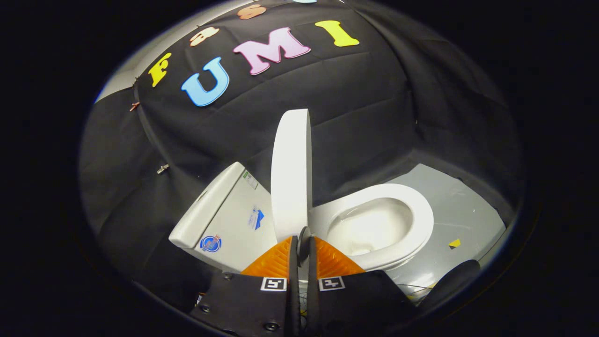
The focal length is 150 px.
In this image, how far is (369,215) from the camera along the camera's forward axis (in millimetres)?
445

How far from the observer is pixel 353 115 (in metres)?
0.791

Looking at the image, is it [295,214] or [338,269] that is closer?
[338,269]

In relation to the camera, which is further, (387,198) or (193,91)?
(193,91)

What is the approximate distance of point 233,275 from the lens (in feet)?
0.208

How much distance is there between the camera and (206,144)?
0.835 metres

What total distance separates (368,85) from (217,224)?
3.248 ft

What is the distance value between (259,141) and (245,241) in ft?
2.225

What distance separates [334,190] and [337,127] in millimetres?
514

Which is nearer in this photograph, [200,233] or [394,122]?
[200,233]

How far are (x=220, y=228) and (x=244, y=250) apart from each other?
0.282 ft

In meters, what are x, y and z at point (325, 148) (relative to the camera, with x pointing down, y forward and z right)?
(-0.180, 0.904, 0.129)

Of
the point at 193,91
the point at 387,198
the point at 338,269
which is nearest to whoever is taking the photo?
the point at 338,269

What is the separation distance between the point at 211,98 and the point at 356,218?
1.008 metres

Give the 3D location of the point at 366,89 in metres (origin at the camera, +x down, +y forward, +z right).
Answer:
(-0.559, 0.697, 0.359)

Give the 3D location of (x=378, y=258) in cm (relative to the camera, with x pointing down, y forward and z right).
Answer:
(20.6, 25.4, 15.9)

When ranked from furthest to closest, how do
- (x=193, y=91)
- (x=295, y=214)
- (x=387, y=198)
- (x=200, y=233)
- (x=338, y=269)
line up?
(x=193, y=91) → (x=387, y=198) → (x=200, y=233) → (x=295, y=214) → (x=338, y=269)

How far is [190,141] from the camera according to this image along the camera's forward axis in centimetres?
81.2

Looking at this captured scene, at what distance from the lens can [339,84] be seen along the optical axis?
2.241ft

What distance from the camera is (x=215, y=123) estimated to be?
0.767 metres

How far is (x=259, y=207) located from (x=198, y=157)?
2.556 ft

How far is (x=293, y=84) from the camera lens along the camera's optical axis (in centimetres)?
67.6

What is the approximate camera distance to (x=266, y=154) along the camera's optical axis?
901 millimetres
